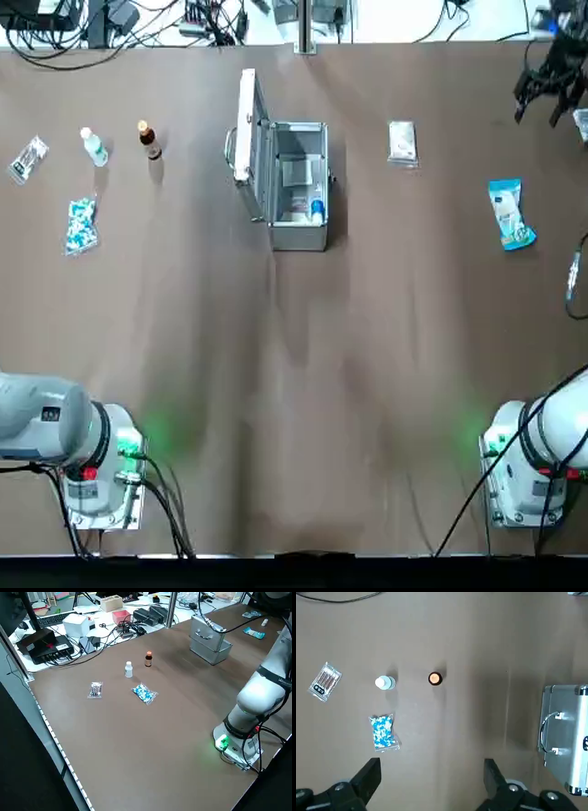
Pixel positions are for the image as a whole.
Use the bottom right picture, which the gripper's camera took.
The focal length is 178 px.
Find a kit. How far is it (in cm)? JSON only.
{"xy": [565, 746], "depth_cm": 43.9}
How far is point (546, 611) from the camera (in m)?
0.612
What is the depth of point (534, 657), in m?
0.629
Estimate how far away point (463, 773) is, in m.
0.677
